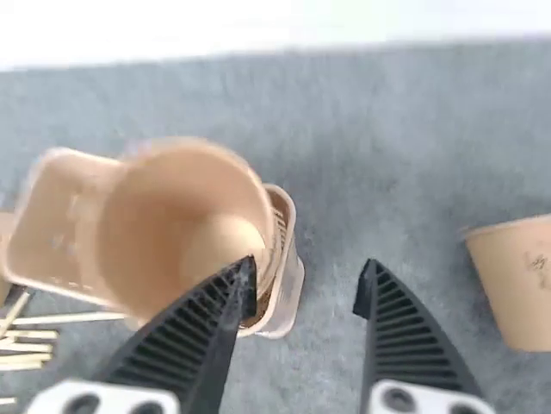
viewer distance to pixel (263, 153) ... 39.3 cm
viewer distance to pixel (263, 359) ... 32.2 cm
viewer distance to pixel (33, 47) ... 44.2 cm
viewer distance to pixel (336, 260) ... 34.4 cm
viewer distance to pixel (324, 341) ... 32.2 cm
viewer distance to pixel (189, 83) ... 43.6 cm
